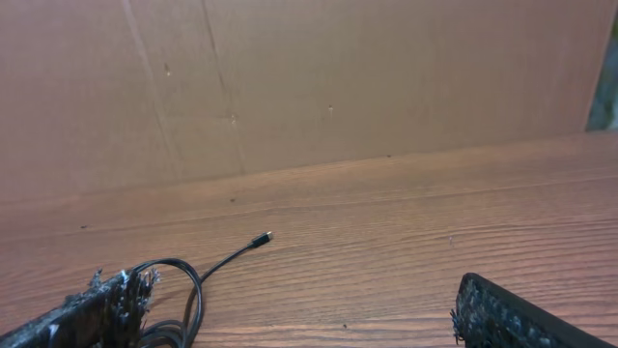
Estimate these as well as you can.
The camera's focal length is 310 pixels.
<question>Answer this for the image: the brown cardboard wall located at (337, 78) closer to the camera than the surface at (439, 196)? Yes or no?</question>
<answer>no</answer>
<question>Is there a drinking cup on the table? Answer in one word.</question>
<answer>No</answer>
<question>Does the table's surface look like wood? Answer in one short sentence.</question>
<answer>Yes, the surface has a wood grain look.</answer>
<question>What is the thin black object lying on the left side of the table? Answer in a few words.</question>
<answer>A black cable</answer>
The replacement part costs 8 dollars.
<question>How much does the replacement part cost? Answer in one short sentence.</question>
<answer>The replacement part costs 8 dollars.</answer>
